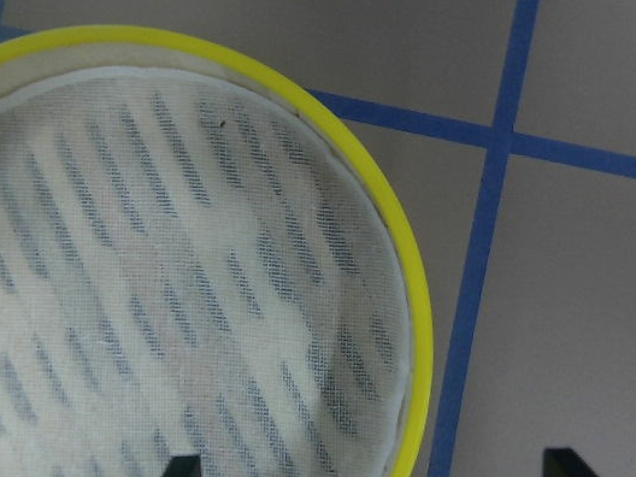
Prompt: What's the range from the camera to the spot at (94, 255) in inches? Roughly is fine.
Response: 9

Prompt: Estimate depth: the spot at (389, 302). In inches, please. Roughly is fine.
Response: 9

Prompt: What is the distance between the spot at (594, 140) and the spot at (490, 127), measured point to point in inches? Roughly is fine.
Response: 2

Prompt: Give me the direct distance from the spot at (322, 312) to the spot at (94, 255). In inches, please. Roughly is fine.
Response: 4

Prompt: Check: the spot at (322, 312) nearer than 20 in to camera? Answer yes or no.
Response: yes

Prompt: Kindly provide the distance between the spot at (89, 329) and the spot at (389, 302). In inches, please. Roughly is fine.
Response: 5

